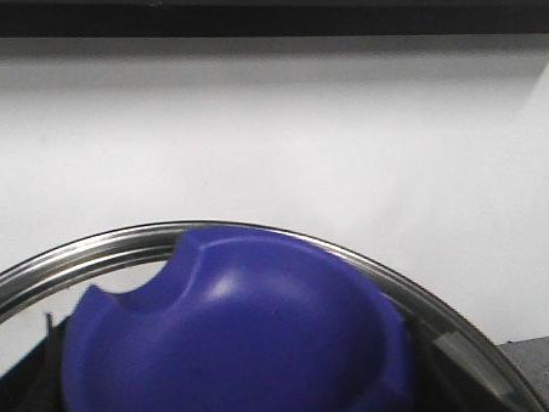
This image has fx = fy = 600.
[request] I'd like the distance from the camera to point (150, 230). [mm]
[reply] around 182mm
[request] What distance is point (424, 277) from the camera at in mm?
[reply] around 502mm
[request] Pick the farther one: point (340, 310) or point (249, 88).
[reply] point (249, 88)
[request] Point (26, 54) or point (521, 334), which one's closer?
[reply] point (26, 54)
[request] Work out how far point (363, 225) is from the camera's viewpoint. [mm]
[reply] around 459mm
